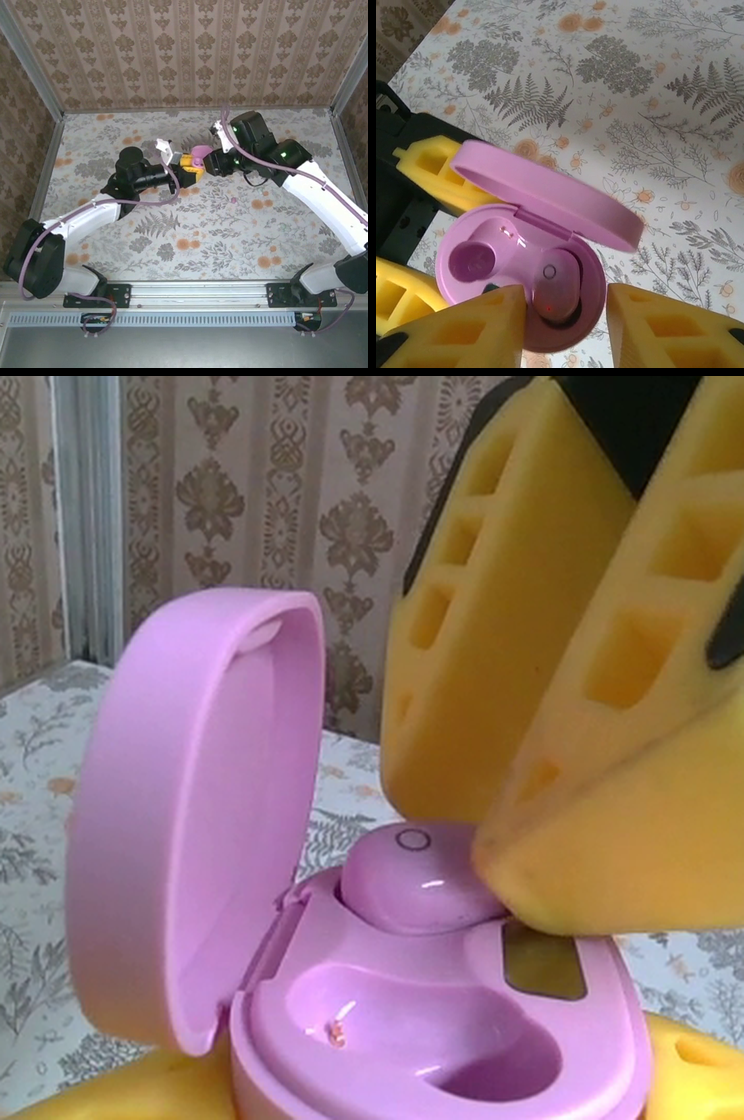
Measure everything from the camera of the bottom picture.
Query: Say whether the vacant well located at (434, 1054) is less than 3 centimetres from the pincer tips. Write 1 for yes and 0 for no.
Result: 1
